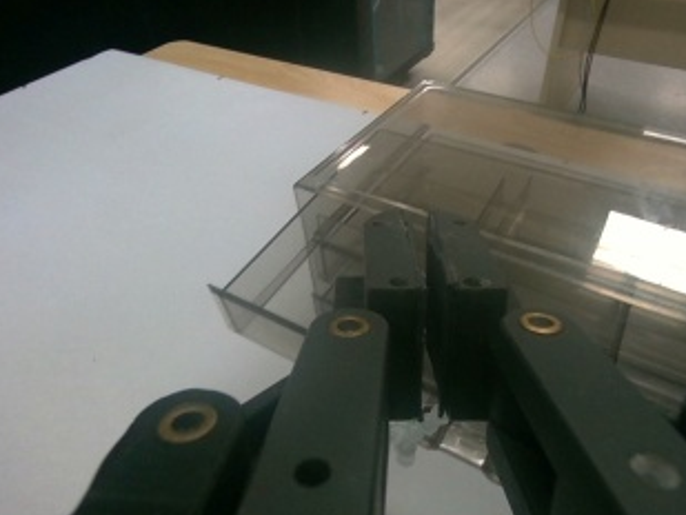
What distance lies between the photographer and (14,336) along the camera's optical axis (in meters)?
0.318

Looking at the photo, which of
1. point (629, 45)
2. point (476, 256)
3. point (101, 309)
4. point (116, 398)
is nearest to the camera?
point (476, 256)

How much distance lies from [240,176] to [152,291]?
0.133 metres

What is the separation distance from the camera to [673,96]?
4.446 ft

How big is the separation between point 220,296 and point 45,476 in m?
0.147

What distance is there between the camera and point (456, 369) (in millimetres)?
81

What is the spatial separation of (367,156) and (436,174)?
0.037 m

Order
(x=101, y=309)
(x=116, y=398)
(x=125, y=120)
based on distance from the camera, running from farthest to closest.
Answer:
1. (x=125, y=120)
2. (x=101, y=309)
3. (x=116, y=398)

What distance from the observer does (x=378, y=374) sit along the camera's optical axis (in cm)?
6.4

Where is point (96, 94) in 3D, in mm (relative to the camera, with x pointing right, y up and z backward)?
(-274, 183, -559)

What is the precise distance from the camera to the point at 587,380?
0.059 m

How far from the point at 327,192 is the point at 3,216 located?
0.324m

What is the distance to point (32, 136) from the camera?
0.502 metres

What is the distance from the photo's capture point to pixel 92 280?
1.138ft

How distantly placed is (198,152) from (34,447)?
275mm

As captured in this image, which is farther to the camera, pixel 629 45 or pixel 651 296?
pixel 629 45

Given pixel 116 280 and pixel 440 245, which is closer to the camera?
pixel 440 245

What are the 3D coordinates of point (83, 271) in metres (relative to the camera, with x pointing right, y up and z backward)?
(-0.182, -0.010, -0.354)

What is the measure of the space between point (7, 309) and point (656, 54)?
4.304 feet

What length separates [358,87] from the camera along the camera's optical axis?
0.561m

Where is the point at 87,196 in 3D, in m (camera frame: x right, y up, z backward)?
(-0.212, 0.051, -0.419)

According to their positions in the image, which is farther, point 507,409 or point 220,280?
point 220,280

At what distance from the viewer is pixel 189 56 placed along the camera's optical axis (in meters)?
0.659
